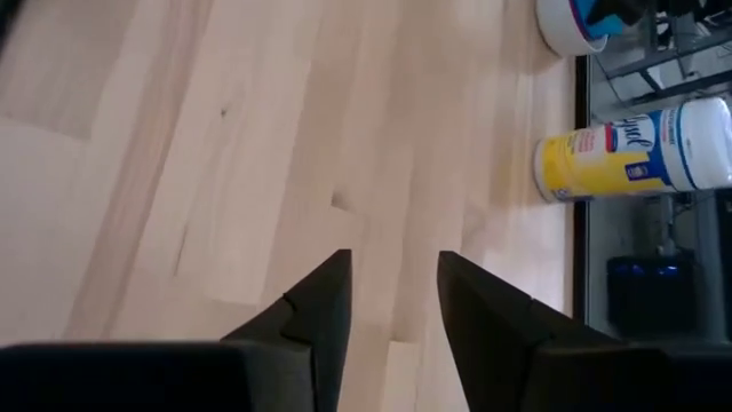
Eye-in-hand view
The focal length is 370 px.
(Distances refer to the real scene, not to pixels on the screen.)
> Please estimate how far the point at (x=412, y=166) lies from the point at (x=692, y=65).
378.7 cm.
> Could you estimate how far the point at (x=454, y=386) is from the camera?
41.6 cm.
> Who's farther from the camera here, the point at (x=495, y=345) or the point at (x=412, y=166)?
The point at (x=412, y=166).
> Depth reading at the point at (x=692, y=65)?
295.9 cm.
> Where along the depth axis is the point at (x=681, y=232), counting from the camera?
262.6 cm.
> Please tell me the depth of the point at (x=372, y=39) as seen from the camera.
39.0 cm.
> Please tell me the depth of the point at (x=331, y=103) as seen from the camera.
35.1 cm.
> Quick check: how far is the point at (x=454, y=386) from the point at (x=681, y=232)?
308.7 cm.
